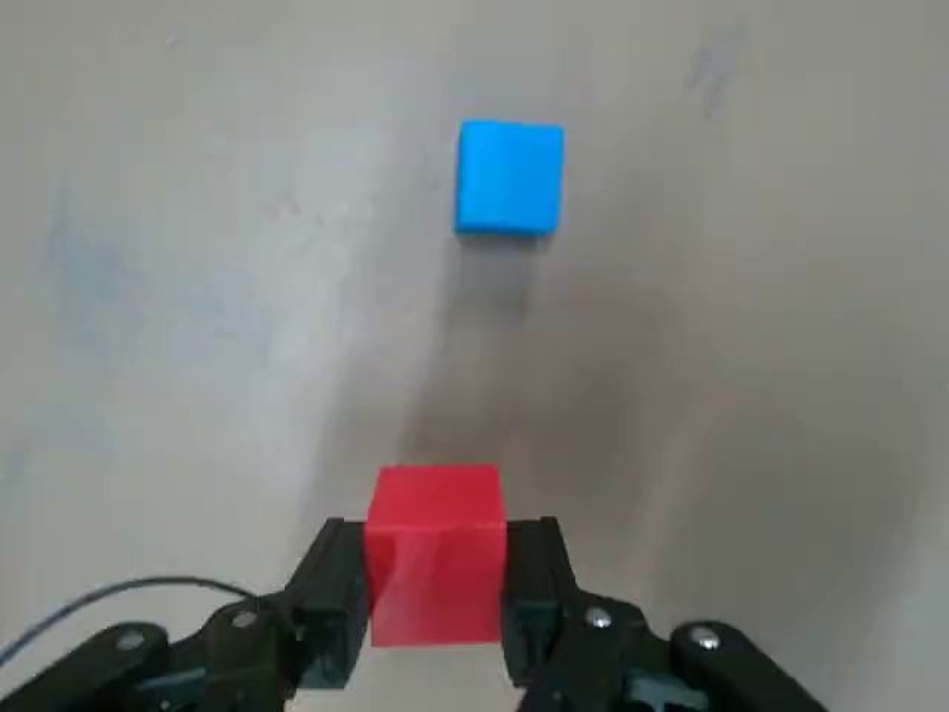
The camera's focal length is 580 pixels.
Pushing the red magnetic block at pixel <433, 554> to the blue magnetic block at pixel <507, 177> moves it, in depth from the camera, farther
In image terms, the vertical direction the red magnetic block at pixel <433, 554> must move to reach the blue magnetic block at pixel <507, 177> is up.
